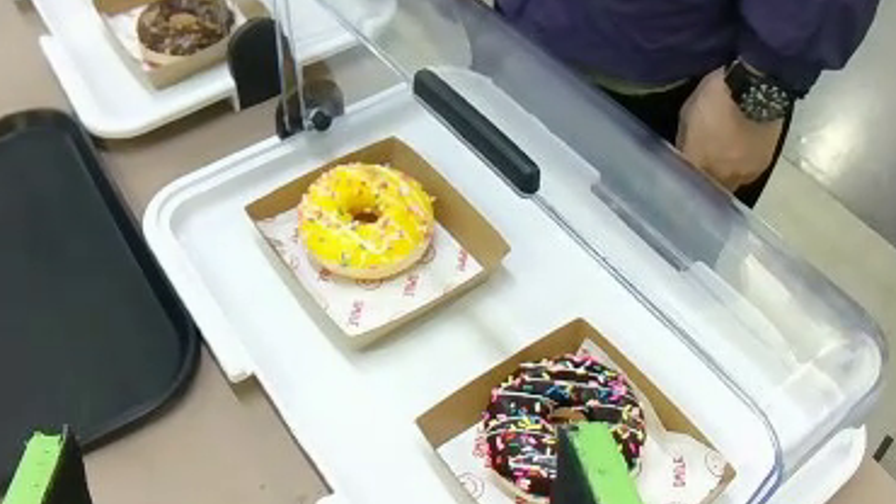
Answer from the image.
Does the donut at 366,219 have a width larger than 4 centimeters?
yep
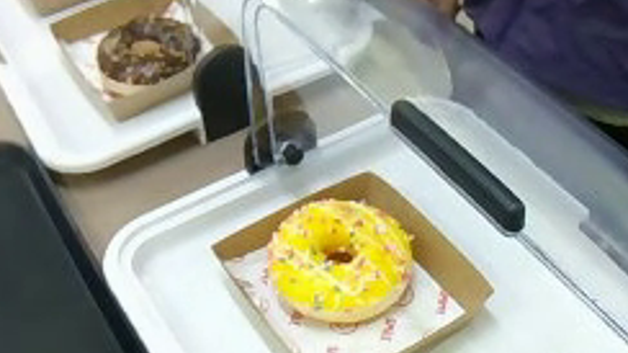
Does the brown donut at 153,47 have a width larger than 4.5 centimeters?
yep
